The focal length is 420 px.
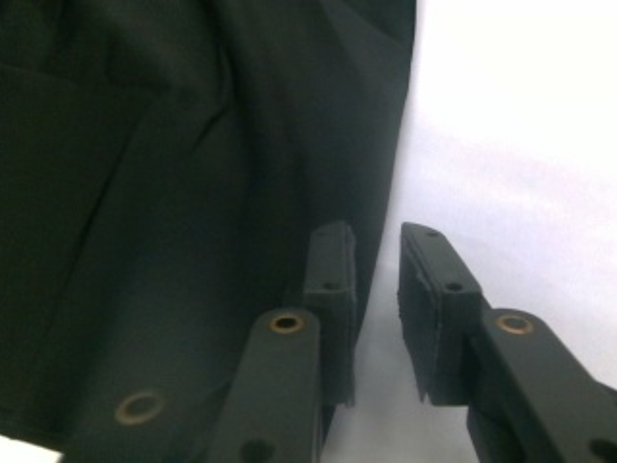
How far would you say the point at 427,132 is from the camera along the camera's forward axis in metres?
0.159

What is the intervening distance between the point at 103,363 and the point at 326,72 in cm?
12.3

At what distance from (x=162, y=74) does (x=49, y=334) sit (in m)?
0.099

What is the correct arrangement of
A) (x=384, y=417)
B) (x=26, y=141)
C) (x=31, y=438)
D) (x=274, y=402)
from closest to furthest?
1. (x=274, y=402)
2. (x=31, y=438)
3. (x=384, y=417)
4. (x=26, y=141)

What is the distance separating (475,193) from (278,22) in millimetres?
107

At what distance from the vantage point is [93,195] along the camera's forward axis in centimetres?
13.7

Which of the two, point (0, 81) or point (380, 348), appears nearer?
point (380, 348)

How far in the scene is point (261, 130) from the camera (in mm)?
145

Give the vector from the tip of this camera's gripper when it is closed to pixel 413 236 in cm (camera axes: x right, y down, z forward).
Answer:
(0.7, -0.5, -2.1)

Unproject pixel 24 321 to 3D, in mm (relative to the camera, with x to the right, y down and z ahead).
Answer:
(-74, 23, 114)

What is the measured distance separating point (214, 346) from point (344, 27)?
0.136 m

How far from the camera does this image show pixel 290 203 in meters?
0.128

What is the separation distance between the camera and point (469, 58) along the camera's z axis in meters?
0.171

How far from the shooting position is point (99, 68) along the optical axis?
16.8cm

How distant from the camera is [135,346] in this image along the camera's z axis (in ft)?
0.346

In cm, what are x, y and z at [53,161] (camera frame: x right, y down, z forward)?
(-8.5, -2.4, 14.6)

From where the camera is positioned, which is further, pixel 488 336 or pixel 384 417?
pixel 384 417

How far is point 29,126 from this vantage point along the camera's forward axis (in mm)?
156

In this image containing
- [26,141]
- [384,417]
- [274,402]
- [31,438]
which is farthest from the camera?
[26,141]

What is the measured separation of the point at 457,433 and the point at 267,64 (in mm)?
143

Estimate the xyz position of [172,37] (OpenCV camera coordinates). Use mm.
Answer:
(-55, -79, 173)

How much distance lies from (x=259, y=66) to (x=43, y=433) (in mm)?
131

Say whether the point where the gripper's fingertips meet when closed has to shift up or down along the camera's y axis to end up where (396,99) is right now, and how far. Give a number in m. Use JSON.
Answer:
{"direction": "up", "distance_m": 0.057}

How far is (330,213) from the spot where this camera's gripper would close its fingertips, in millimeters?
21

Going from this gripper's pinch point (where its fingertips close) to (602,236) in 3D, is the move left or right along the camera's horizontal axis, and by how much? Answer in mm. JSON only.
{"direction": "right", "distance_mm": 86}

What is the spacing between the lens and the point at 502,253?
140 mm

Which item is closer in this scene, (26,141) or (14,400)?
(14,400)
